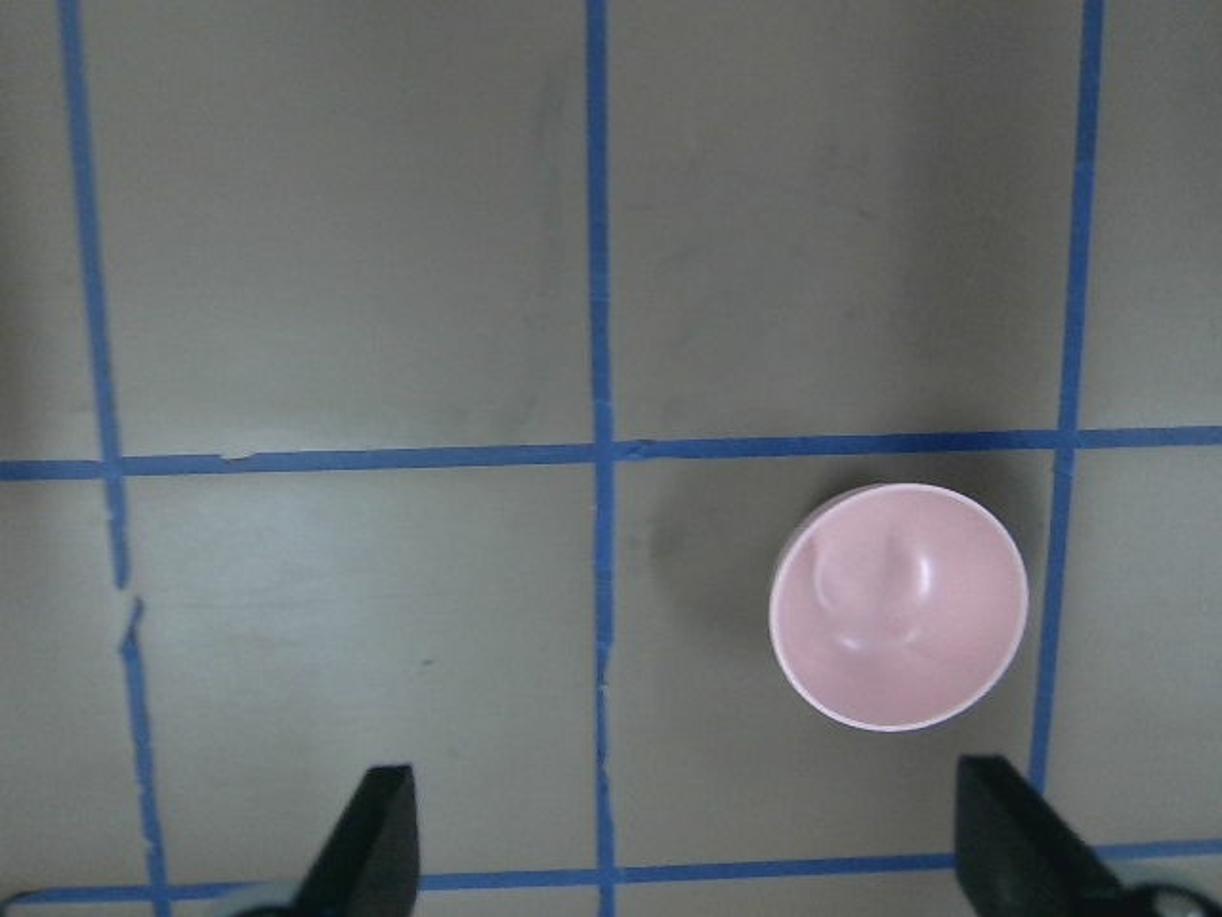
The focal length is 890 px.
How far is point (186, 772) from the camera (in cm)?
46.8
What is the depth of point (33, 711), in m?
0.460
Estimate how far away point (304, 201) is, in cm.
41.9
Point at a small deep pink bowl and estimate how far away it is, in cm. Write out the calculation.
Pixel: (898, 616)
Edges: (899, 484), (899, 730)
Apparent span = 730 - 484 = 246 px
Actual span ≈ 11.9 cm
Distance from the camera = focal length · actual span / apparent span = 890 · 11.9 / 246 = 43.1 cm
